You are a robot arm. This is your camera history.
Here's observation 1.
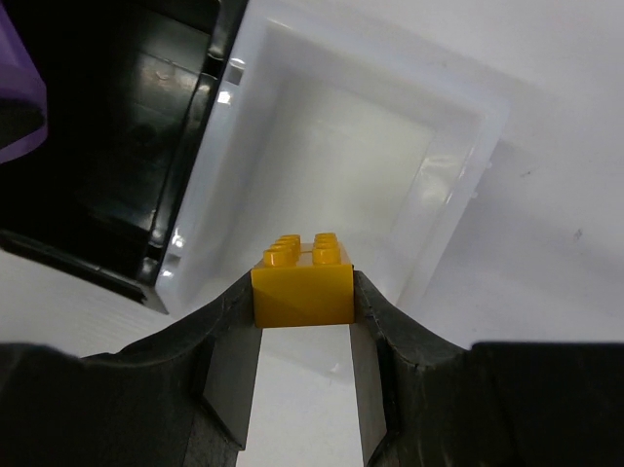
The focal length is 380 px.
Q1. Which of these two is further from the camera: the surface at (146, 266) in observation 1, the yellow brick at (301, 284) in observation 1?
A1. the surface at (146, 266) in observation 1

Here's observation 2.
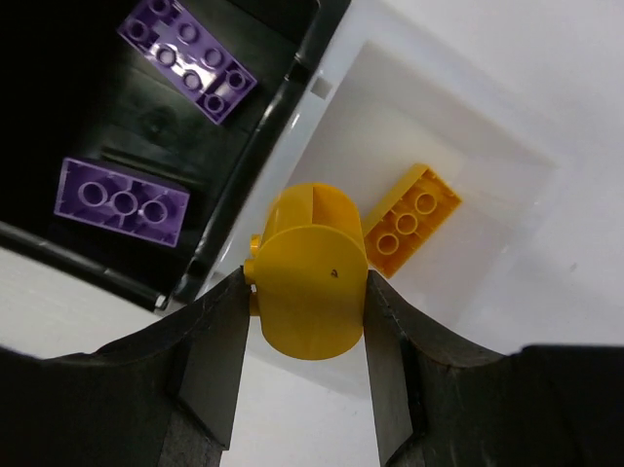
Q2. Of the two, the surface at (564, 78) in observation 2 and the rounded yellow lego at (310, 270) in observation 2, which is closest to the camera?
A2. the rounded yellow lego at (310, 270) in observation 2

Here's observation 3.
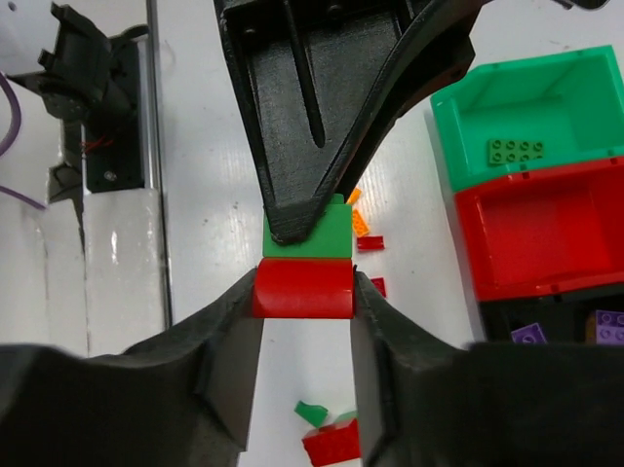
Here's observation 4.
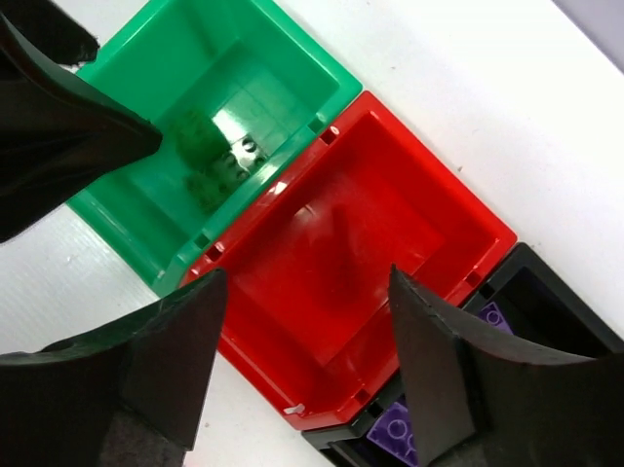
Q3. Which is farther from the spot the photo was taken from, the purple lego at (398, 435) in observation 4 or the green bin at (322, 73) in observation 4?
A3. the purple lego

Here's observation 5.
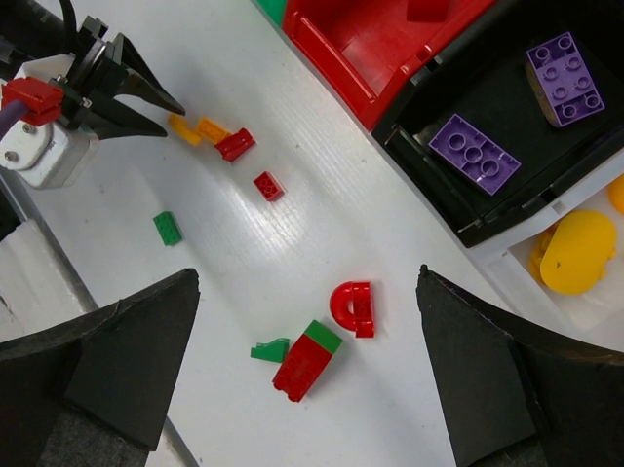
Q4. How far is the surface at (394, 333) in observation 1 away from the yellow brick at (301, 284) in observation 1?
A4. about 1.6 in

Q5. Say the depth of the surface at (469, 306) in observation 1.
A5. about 10.3 in

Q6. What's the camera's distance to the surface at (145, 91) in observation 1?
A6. about 9.4 in

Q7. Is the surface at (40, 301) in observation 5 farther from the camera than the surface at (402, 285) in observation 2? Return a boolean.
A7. true

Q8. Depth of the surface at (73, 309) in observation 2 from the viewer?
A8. about 9.5 in

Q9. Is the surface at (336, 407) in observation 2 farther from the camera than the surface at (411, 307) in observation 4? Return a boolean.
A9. true

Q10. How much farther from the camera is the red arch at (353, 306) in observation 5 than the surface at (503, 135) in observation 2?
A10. 6.3 in

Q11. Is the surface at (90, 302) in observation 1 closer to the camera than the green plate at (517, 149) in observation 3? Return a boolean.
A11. true

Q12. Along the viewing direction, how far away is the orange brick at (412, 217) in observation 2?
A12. about 9.0 in

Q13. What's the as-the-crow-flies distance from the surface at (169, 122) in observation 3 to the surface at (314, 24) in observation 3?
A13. about 15.9 in

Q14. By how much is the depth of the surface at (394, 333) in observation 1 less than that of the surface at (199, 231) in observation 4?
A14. 4.8 in

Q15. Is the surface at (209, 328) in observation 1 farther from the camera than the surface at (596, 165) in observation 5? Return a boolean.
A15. false

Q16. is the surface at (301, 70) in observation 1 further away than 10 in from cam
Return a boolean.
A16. false

